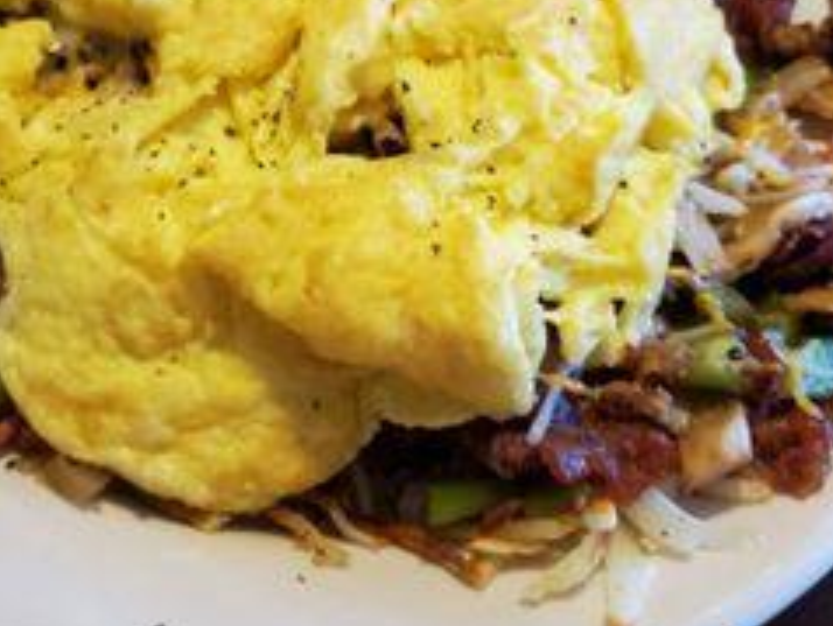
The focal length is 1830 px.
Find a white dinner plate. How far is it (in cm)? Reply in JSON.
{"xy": [257, 592], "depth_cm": 33.5}
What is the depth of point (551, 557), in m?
0.341
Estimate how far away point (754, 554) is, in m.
0.332
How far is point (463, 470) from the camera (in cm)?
35.6
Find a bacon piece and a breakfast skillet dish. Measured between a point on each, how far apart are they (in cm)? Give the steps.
Bacon piece: pixel (589, 456), depth ~ 34.8 cm
Breakfast skillet dish: pixel (358, 208), depth ~ 34.2 cm
Gap across the image ~ 6.5 cm
Depth gap = 34.8 - 34.2 = 0.6 cm
Total distance = sqrt(gap across the image**2 + depth gap**2) = sqrt(6.5**2 + 0.6**2) = 6.5 cm
